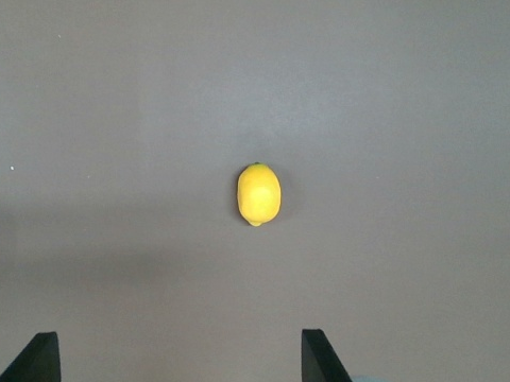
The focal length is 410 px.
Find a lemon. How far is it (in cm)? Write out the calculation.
Location: (258, 181)
Endpoints: (259, 162), (259, 225)
Apparent span = 225 - 162 = 63 px
Actual span ≈ 9.1 cm
Distance from the camera = focal length × actual span / apparent span = 410 × 9.1 / 63 = 59.2 cm
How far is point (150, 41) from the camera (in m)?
0.603
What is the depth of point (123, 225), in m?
0.633
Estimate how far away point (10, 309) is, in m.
0.647
